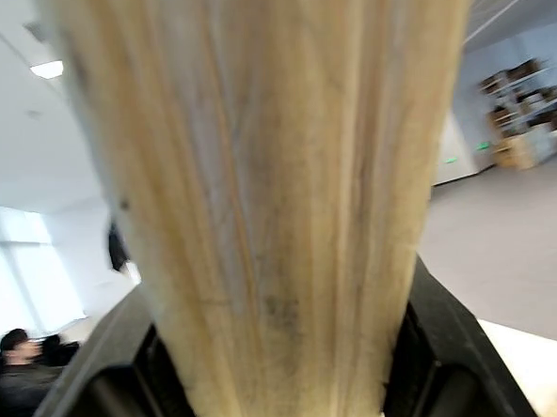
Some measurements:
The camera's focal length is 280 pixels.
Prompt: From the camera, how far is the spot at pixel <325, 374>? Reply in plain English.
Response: The depth of the spot at pixel <325, 374> is 6.1 centimetres.

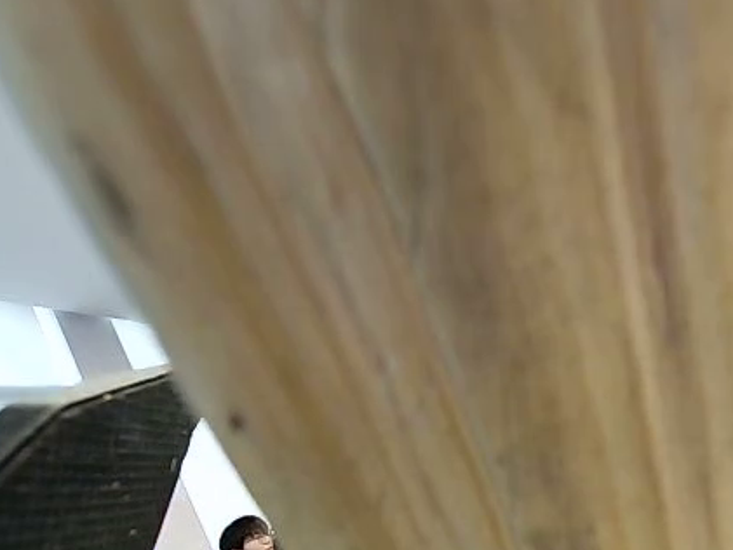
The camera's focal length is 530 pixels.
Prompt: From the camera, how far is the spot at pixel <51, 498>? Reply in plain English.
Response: The depth of the spot at pixel <51, 498> is 6.1 centimetres.

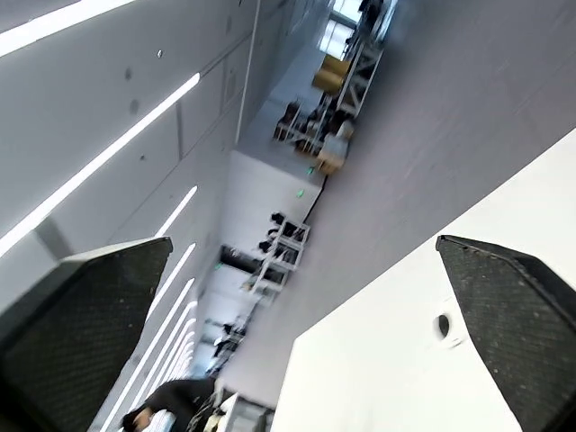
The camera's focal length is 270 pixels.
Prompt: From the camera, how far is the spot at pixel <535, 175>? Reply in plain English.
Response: The depth of the spot at pixel <535, 175> is 27.9 centimetres.

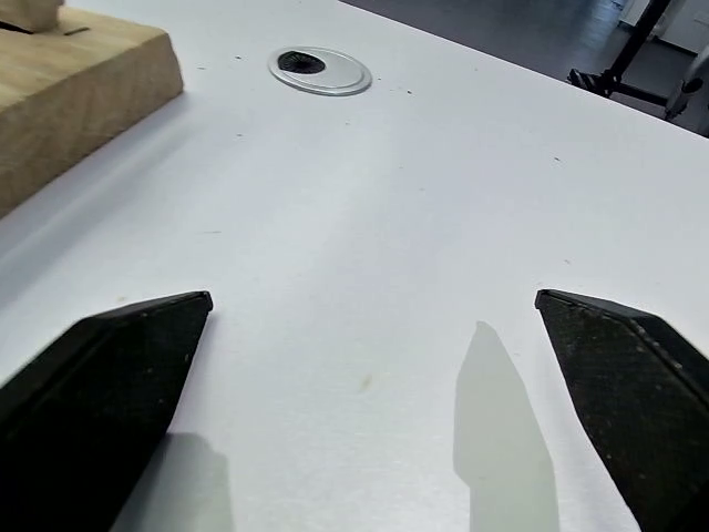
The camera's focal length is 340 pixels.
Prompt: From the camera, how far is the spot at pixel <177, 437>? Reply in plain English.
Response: The depth of the spot at pixel <177, 437> is 7.8 centimetres.

